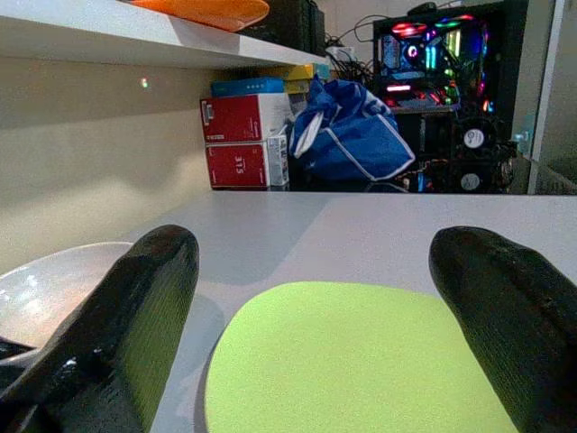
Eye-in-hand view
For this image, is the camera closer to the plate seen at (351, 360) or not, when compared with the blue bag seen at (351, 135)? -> Yep
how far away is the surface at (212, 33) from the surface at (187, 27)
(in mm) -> 59 mm
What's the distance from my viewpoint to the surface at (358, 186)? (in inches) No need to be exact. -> 31 in
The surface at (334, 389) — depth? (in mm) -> 239 mm
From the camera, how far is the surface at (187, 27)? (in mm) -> 482 mm
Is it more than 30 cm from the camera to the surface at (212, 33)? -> Yep
